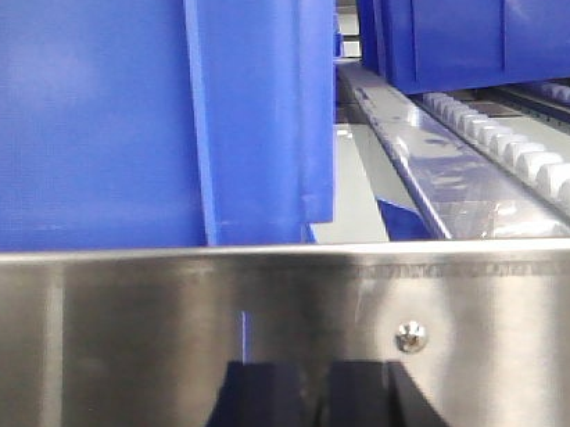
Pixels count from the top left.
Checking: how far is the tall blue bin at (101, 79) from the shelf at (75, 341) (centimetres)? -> 7.2 centimetres.
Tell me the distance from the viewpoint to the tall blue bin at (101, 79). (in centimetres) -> 18.7 centimetres.
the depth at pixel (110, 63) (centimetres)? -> 18.5 centimetres.
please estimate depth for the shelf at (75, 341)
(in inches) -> 7.6 inches.
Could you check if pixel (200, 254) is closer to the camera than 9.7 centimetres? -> Nope.
